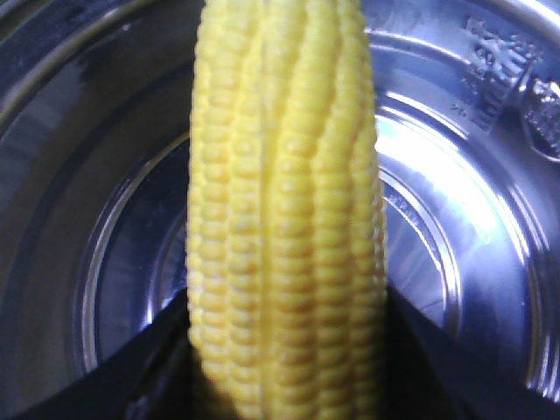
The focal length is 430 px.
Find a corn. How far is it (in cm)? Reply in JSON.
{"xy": [284, 218], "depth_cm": 8.3}
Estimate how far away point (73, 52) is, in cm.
14.8
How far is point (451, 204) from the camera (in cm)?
17.4
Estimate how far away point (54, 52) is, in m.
0.145
